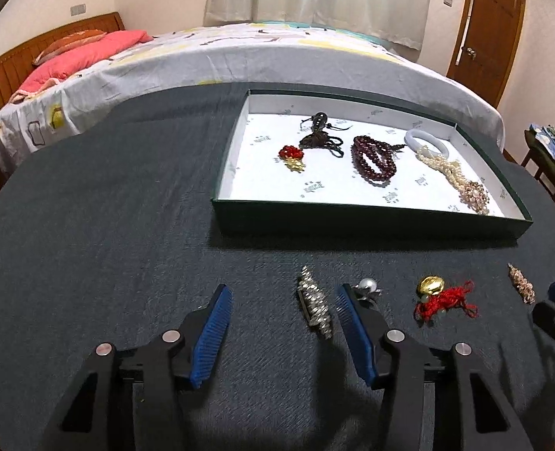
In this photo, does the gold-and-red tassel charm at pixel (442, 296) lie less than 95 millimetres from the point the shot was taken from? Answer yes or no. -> No
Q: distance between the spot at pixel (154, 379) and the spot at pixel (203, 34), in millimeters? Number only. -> 1266
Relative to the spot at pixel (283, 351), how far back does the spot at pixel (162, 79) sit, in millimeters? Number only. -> 322
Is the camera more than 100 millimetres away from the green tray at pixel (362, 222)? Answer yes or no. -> Yes
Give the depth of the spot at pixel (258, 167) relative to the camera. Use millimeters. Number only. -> 212
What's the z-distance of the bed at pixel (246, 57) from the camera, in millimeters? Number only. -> 420
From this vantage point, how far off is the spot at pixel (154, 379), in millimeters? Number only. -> 52
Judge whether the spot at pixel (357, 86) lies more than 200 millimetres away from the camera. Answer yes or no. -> Yes
